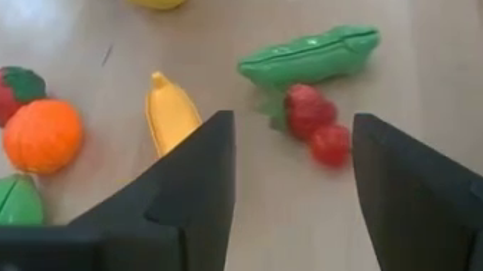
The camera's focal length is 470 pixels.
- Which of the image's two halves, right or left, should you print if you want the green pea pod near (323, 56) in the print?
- Right.
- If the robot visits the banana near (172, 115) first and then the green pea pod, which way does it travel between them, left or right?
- Right.
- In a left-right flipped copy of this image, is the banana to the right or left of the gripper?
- Right.
